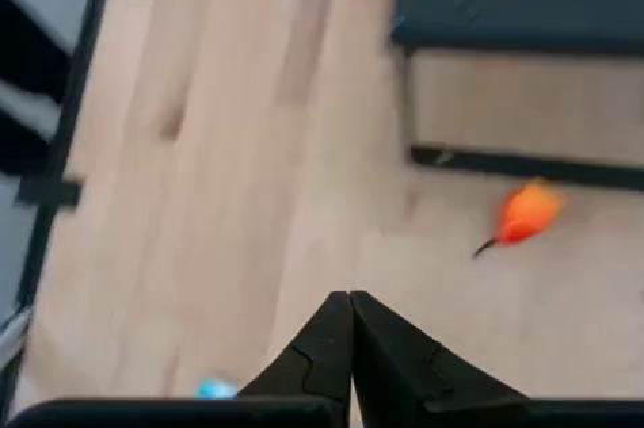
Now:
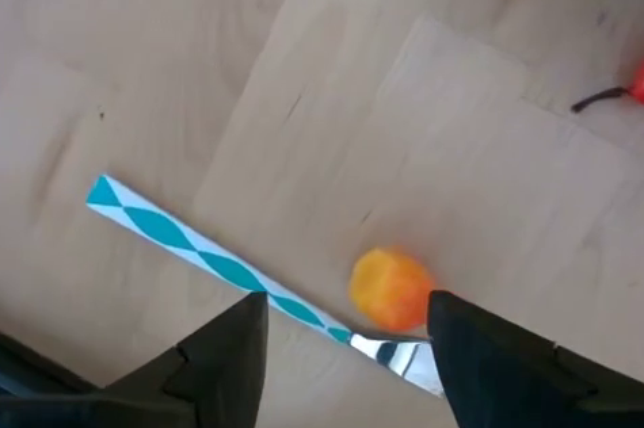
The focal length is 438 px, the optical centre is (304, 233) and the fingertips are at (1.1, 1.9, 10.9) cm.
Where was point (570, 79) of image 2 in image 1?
[464, 240]
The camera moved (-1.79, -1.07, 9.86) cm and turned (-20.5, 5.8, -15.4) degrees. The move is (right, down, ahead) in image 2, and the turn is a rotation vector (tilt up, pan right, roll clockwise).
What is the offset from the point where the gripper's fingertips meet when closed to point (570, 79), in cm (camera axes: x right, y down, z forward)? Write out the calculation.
Match in image 1: (464, 240)
Lens distortion: small
With the camera's turn undone = (464, 240) rotated by (20.5, -5.8, 15.4) degrees = (435, 120)
Parallax in x = 435 − 570 = -135 px
Pixels from centre = 435 − 304 = 131 px
Depth = (focal length × move right − pixels from centre × move ahead) ÷ parallax = (438 × (-1.79) − 131 × 9.86) ÷ (-135) = (-784.02 − 1291.66) ÷ (-135) = -2075.68 ÷ (-135) = 15.4 cm
Right of the camera ≈ 9.5 cm
Down from the camera ≈ -5.5 cm
Offset = (right, down, depth) − fingertips = (9.5, -5.5, 15.4) − (1.1, 1.9, 10.9) = (8.4, -7.4, 4.5) cm
Between the fingers? no
